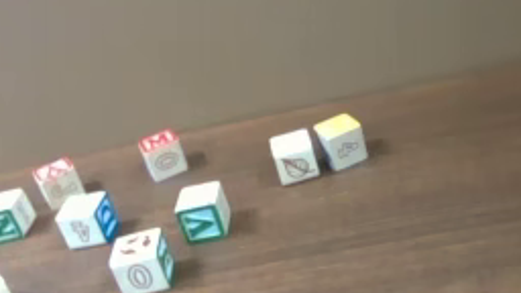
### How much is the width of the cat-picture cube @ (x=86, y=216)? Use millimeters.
40mm

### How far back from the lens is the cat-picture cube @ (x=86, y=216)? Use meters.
0.482m

